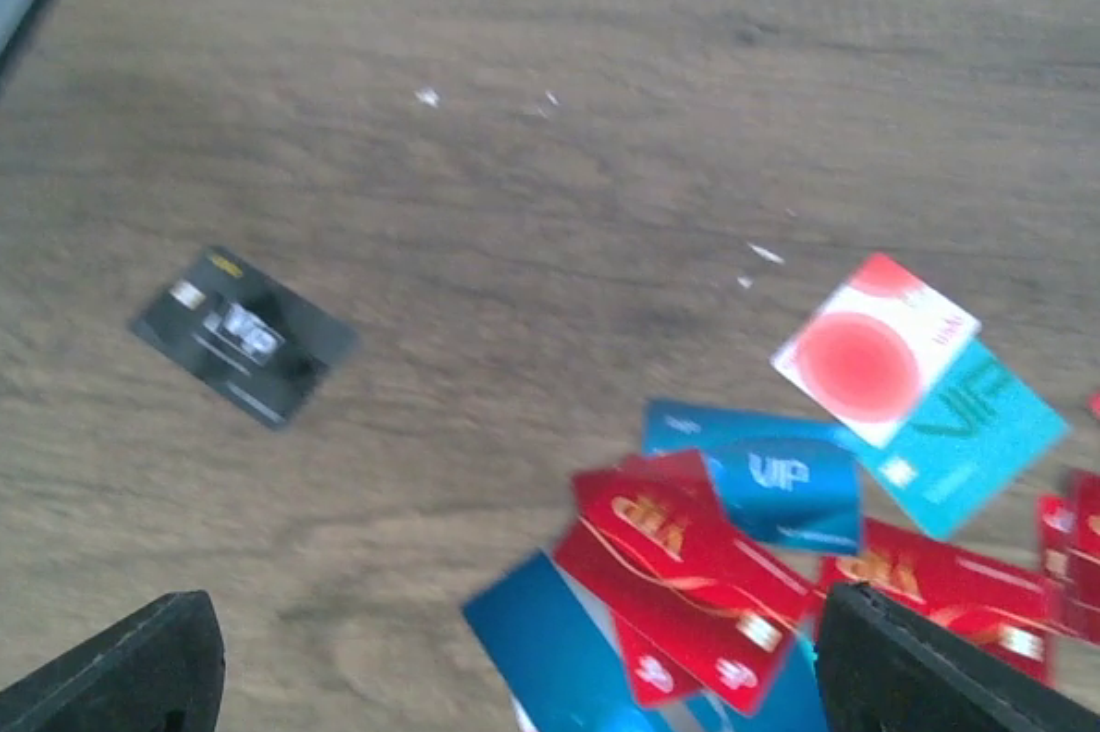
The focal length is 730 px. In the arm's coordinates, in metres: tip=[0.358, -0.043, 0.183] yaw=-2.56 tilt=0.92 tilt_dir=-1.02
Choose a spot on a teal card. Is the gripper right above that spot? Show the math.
Teal card: pixel (978, 427)
Going straight down, the gripper lands at: (501, 705)
Error right in the image ≈ 0.198 m
Error up in the image ≈ 0.103 m
Image right, in the arm's axes = (cos(yaw), sin(yaw)) = (cos(-2.56), sin(-2.56)) = (-0.836, -0.549)
Image up, in the arm's axes = (-sin(yaw), cos(yaw)) = (0.549, -0.836)
Move = error right × image right + error up × image up = 0.198 × (-0.836, -0.549) + 0.103 × (0.549, -0.836) = (-0.109, -0.195) m
Goal = tip + move = (0.358, -0.043) + (-0.109, -0.195) = (0.249, -0.238) m
Length of the move = √((-0.109)² + (-0.195)²) = 0.223 m
Lined up (within 0.02 m)? 0.223 ≥ 0.02, so no
